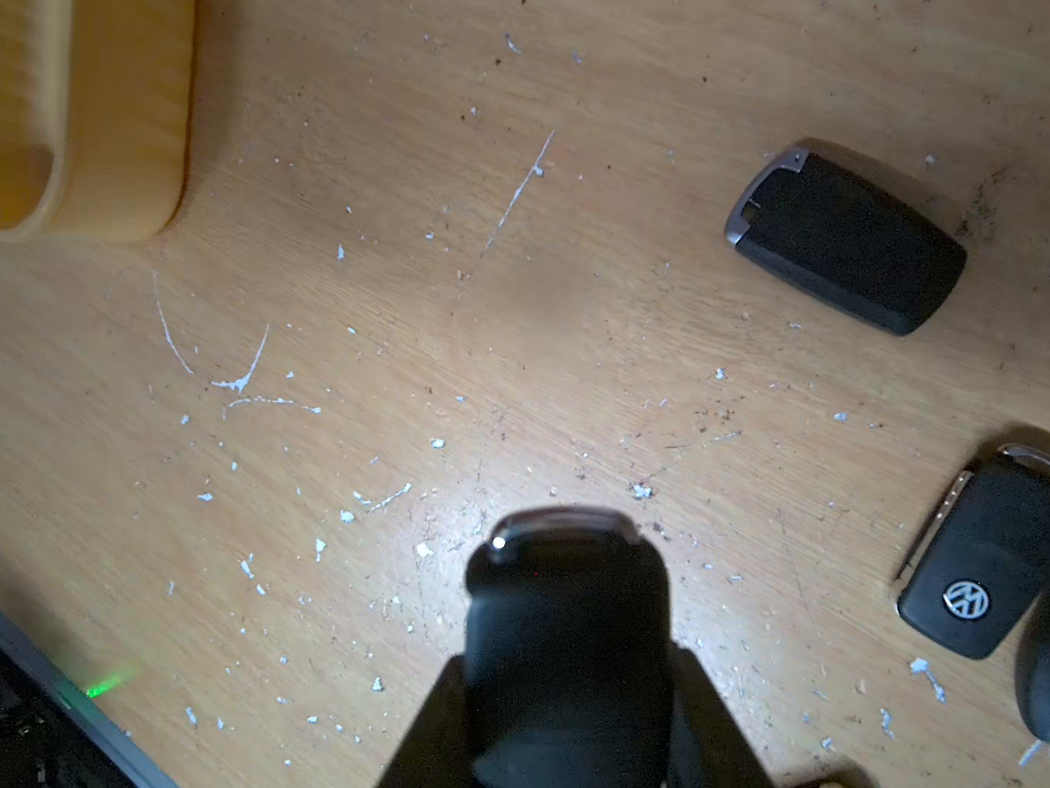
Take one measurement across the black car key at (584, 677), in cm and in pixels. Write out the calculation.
Physical span ≈ 3.1 cm
Edge pixels: (464, 677), (671, 677)
Span in pixels = 671 − 464 = 207 px
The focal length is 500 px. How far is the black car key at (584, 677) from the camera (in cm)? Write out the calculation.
Distance = focal length × physical span / span in pixels = 500 × 3.1 / 207 = 7.5 cm
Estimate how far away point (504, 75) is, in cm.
23.1
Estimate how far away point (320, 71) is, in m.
0.264
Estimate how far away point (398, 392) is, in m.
0.259
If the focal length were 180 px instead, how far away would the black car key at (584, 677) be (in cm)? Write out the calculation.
Distance = focal length × physical span / span in pixels = 180 × 3.1 / 207 = 2.7 cm
